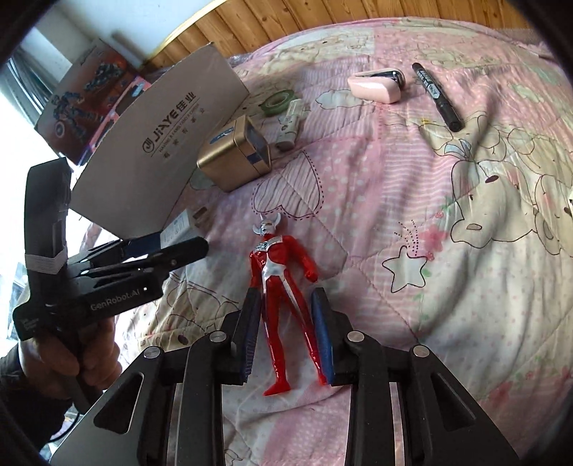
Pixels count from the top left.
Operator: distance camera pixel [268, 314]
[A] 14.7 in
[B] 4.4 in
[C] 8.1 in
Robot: B
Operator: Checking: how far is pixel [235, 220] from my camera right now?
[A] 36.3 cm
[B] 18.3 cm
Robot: B
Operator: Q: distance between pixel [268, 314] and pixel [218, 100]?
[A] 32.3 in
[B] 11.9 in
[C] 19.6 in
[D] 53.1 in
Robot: B
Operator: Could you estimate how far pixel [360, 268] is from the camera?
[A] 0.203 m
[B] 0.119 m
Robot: B
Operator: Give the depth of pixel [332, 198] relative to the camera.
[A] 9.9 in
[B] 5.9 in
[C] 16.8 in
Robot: B
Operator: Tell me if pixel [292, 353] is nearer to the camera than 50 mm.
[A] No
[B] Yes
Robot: A
